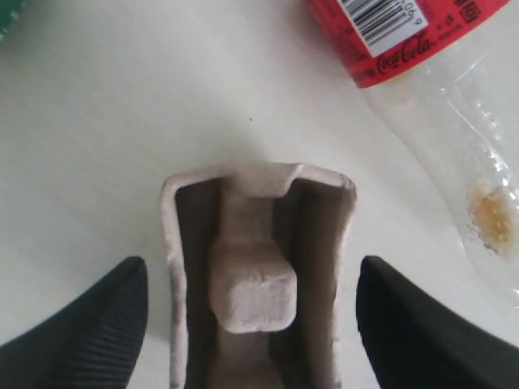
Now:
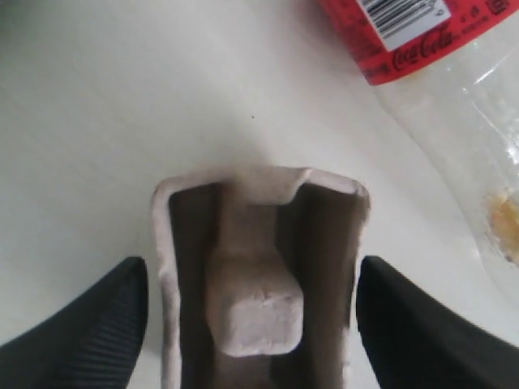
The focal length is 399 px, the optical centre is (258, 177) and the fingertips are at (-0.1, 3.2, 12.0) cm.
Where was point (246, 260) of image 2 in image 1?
[245, 248]
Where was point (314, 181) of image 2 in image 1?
[305, 176]
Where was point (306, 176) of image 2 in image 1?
[298, 171]
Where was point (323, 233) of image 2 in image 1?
[314, 224]
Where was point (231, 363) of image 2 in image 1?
[232, 342]
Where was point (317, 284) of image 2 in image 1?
[309, 269]
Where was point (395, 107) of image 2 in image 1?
[381, 108]
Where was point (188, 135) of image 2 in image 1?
[190, 137]
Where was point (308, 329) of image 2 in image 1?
[302, 310]
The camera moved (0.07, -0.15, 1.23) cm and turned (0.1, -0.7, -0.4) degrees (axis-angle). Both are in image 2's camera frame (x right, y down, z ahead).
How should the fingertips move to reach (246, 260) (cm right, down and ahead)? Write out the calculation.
Match in image 1: (245, 248)
Lens distortion: small, but the shift is too small to rely on once the turn is undone
Estimated depth: about 12.4 cm
Right of the camera = (x - centre x) * depth / focal length = (246 - 258) * 12.4 / 399 = -0.4 cm
Down from the camera = (y - centre y) * depth / focal length = (260 - 177) * 12.4 / 399 = 2.6 cm
From the fingertips = (right, down, depth) - fingertips = (-0.4, 2.6, 12.4) - (-0.1, 3.2, 12.0) = (-0.3, -0.6, 0.4) cm
If I closed now, would that point be between the fingertips? maybe
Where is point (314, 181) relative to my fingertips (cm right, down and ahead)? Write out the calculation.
Match in image 1: (305, 176)
Lens distortion: small
Corrected for the turn = (305, 176) rotated by (-0.1, 0.7, 0.4) degrees = (310, 177)
Parallax in x = 310 - 314 = -4 px, too small to triangulate
Estimated depth: about 11.5 cm
Right of the camera = (x - centre x) * depth / focal length = (314 - 258) * 11.5 / 399 = 1.6 cm
Down from the camera = (y - centre y) * depth / focal length = (181 - 177) * 11.5 / 399 = 0.1 cm
From the fingertips = (right, down, depth) - fingertips = (1.6, 0.1, 11.5) - (-0.1, 3.2, 12.0) = (1.7, -3.1, -0.5) cm
If I closed now, would that point be between the fingertips? no
